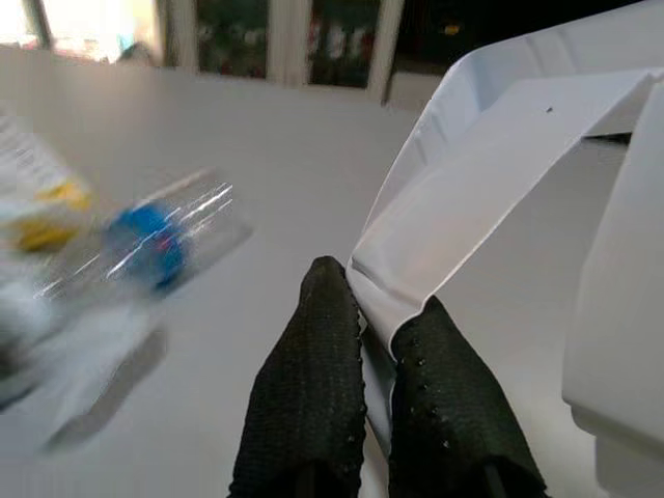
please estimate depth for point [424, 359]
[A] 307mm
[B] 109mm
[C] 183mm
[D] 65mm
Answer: D
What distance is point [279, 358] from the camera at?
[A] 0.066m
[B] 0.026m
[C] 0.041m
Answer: A
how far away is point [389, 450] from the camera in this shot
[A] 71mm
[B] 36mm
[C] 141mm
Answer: A
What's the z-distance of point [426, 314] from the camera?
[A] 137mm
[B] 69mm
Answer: B
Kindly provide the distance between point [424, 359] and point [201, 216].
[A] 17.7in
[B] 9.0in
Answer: B
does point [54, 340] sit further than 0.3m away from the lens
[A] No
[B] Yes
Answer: A
